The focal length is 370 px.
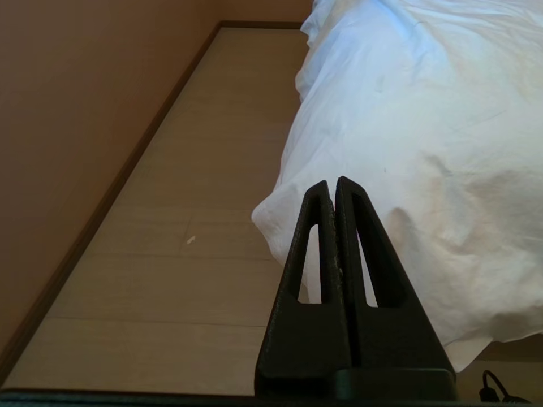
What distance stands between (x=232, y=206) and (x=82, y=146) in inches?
17.22

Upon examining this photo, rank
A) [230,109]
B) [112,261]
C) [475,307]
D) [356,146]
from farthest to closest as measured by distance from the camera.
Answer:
[230,109] → [112,261] → [356,146] → [475,307]

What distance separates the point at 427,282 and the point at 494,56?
308mm

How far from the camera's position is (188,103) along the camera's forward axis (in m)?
1.649

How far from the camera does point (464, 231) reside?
38.0 cm

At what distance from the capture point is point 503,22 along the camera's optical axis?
55.0cm

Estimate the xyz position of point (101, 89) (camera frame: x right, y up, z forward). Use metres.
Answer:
(-0.493, 0.334, 1.114)

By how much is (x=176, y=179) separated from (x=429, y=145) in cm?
98.3

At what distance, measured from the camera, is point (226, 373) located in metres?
0.768

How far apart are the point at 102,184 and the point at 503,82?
1.060 m

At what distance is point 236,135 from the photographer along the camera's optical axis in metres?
1.443

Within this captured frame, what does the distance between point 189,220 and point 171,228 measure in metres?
0.055

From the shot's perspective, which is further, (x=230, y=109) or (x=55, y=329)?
(x=230, y=109)

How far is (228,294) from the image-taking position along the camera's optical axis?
0.910m

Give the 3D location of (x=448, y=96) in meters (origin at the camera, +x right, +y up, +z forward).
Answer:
(0.211, 0.128, 0.423)

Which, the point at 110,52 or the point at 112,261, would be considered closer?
the point at 112,261

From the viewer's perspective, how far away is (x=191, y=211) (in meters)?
1.136

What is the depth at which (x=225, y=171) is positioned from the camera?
4.181 ft

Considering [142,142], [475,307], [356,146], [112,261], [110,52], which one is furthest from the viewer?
[142,142]

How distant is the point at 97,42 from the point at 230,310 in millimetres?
843

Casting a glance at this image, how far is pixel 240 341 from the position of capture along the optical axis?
0.818 metres

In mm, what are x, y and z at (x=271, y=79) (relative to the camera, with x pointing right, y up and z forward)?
(1, 607, 1813)

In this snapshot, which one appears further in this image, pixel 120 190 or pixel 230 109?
pixel 230 109
